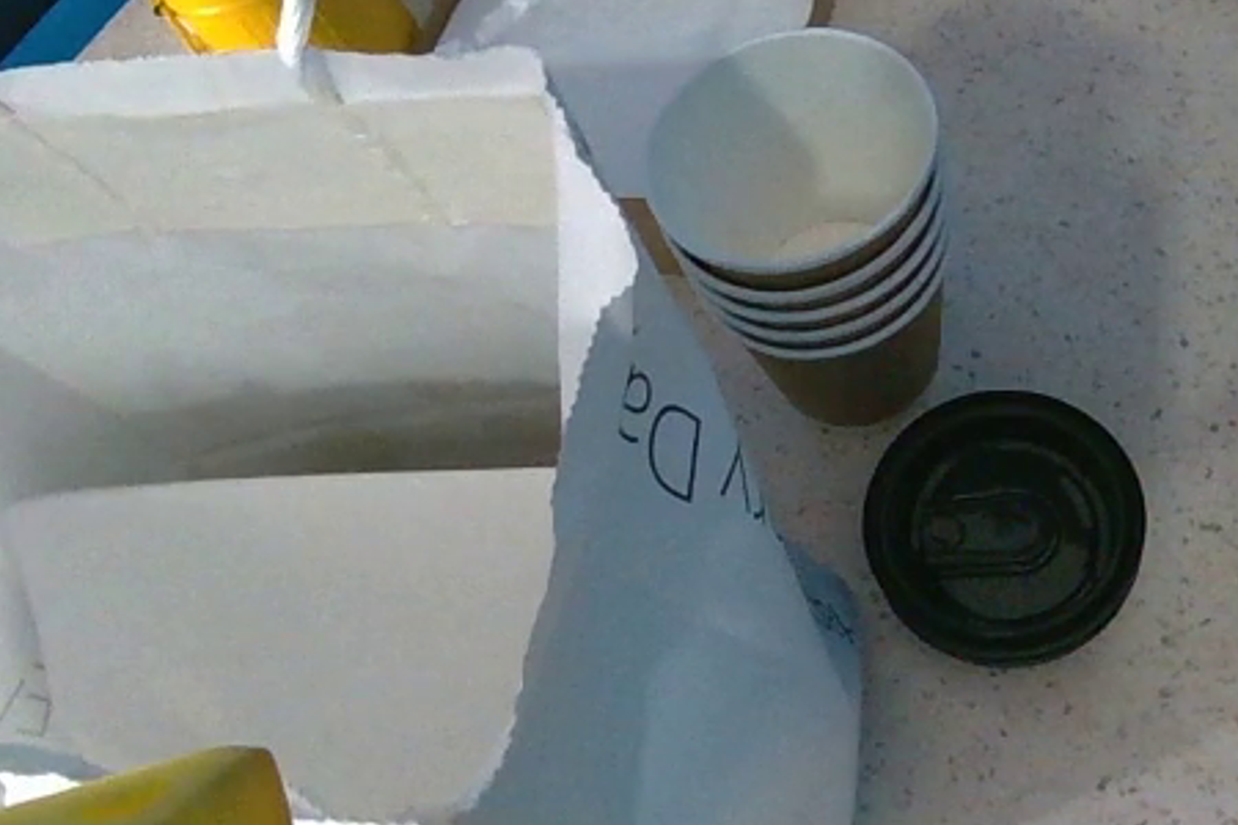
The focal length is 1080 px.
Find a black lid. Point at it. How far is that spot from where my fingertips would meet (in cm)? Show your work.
Where the fingertips would meet: at (762, 801), depth ~ 9.3 cm
Black lid: at (1002, 507), depth ~ 36.7 cm
Forward = object depth - fingertip depth = 36.7 - 9.3 = 27.4 cm
Right of the fingertips ~ 8.6 cm
Down from the fingertips ~ 0.1 cm
Straight-line distance = sqrt(forward**2 + right**2 + down**2) = sqrt(27.4**2 + 8.6**2 + 0.1**2) = 28.7 cm
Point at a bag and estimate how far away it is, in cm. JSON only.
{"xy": [292, 259], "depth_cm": 26.2}
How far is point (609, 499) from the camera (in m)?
0.171
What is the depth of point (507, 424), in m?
0.350
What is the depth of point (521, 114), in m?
0.186
